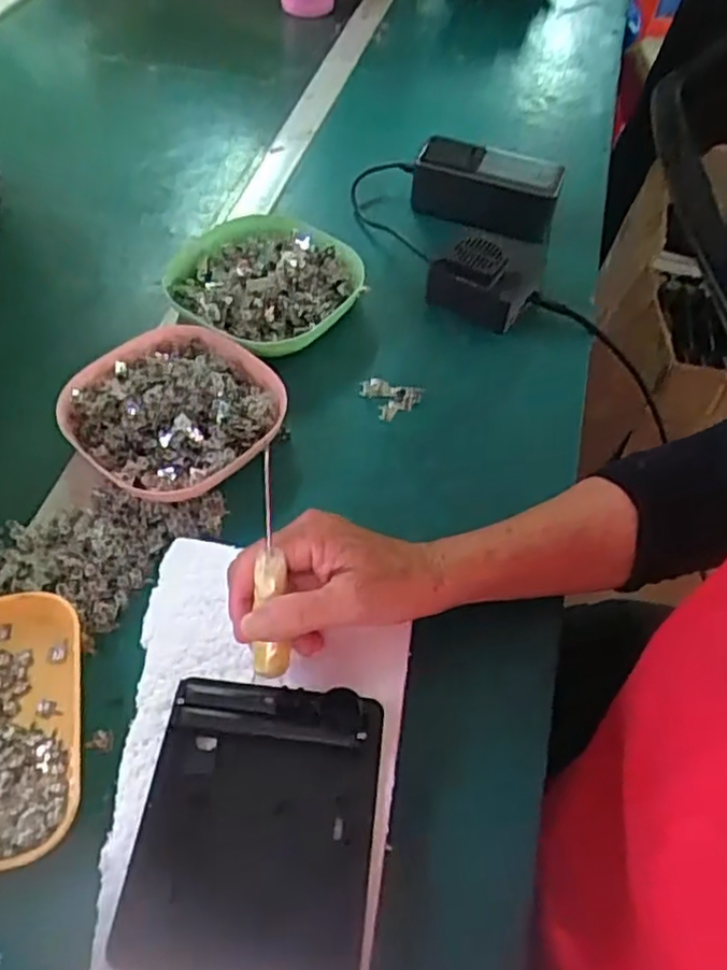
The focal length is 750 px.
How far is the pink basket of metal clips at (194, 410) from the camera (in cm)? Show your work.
Opposite edges: (103, 476), (237, 342)
Real span ≈ 13.2 cm
Span in the image = √((237 − 103)² + (476 − 342)²) = 190 px
Depth = focal length × real span / span in the image = 750 × 13.2 / 190 = 52.1 cm
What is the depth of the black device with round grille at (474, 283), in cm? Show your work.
Opposite edges: (432, 261), (526, 304)
Real span ≈ 8.7 cm
Span in the image = √((526 − 432)² + (304 − 261)²) = 103 px
Depth = focal length × real span / span in the image = 750 × 8.7 / 103 = 63.3 cm
